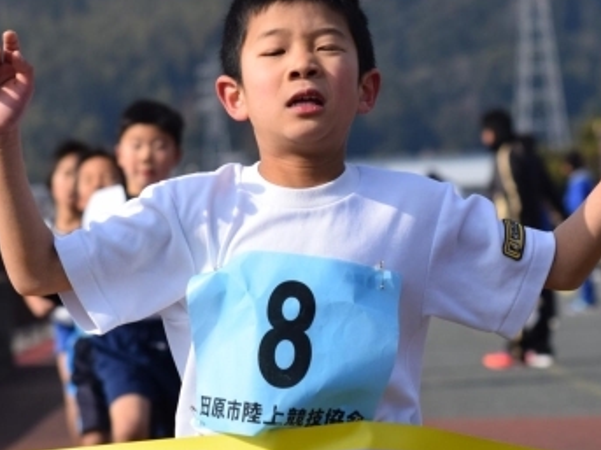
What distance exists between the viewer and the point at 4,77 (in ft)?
25.5

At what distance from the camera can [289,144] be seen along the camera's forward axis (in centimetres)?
841

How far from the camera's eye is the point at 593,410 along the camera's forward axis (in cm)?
2557

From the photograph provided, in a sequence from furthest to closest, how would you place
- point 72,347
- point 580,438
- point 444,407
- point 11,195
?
1. point 444,407
2. point 580,438
3. point 72,347
4. point 11,195

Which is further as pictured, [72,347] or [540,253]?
[72,347]

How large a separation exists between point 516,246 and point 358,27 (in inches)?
25.5

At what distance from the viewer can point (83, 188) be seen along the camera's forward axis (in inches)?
666

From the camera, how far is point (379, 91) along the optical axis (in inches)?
359

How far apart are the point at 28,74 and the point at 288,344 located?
82 cm

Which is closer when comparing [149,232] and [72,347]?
[149,232]

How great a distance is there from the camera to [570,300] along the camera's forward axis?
58037 mm

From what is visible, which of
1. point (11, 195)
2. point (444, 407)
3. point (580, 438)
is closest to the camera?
point (11, 195)

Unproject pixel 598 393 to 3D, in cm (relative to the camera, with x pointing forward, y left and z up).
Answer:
(2792, -218, -123)

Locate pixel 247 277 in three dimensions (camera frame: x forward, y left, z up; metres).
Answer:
(8.27, 0.11, -0.11)

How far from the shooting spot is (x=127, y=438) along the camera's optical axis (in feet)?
47.6

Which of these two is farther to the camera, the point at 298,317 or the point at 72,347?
the point at 72,347

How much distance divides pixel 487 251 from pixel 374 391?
50 centimetres

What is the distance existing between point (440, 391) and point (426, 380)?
2.14m

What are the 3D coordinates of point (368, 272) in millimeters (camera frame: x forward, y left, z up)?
(8288, -149, -103)

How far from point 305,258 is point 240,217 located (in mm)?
247

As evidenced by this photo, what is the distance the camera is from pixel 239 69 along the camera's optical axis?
28.6 ft

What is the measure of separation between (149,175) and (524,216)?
14318mm

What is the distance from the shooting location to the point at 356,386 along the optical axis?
321 inches
